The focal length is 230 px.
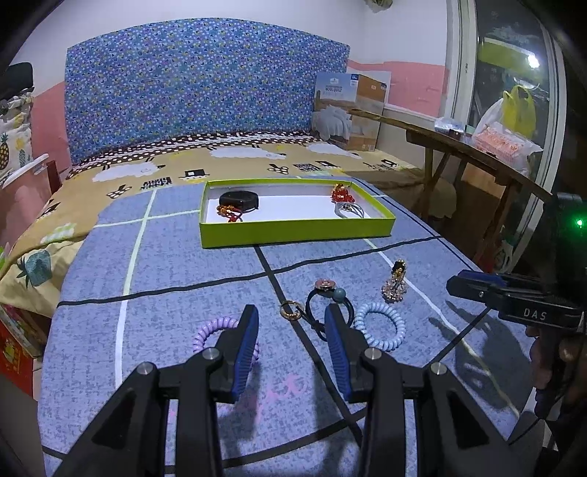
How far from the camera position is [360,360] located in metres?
0.073

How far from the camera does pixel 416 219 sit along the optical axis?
1.311ft

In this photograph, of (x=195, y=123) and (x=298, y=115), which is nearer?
(x=195, y=123)

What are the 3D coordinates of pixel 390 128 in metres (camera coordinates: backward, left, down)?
(-1.266, -0.682, -0.847)

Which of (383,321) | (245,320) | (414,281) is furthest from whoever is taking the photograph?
(414,281)

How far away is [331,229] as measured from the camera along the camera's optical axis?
29.2 cm

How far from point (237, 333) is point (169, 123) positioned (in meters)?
1.423

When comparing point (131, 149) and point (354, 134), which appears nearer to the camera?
point (131, 149)

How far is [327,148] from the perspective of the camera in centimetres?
121.5

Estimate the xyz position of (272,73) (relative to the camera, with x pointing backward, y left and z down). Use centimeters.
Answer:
(-112.4, 12.1, -115.8)

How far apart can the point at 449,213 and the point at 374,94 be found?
0.858 m

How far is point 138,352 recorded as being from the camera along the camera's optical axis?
0.139 meters

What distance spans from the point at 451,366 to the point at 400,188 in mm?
783

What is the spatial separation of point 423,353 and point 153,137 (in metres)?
1.496

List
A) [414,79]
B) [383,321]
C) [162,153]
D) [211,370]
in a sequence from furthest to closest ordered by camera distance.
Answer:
[414,79]
[162,153]
[383,321]
[211,370]

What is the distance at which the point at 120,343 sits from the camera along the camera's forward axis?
0.459ft

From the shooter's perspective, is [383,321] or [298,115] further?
[298,115]

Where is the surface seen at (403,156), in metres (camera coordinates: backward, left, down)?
(-1.264, -0.742, -0.632)

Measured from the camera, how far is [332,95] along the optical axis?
1180 mm

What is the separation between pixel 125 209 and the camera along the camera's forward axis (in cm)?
32.1

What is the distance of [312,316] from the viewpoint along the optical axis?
193 millimetres

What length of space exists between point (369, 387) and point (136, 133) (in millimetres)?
1495

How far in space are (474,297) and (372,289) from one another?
11.4 cm
